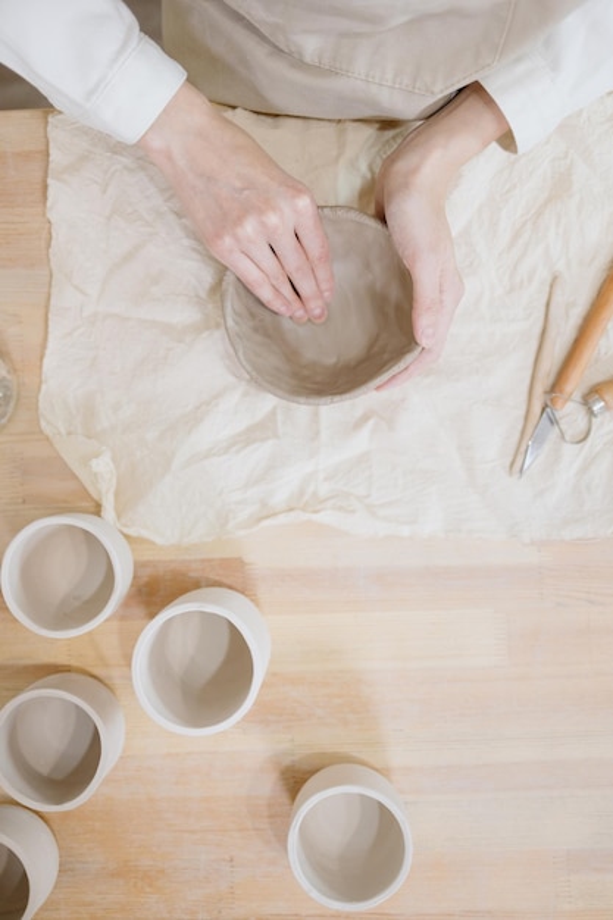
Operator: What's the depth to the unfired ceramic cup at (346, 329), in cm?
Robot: 81.0 centimeters
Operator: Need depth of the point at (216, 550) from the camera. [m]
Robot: 0.825 meters
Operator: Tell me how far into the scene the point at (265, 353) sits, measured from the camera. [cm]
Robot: 78.3 centimeters
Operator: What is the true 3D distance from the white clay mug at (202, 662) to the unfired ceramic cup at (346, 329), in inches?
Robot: 9.0 inches
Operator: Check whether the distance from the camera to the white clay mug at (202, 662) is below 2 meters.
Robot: yep
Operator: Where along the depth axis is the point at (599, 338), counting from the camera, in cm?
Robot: 81.3 centimeters
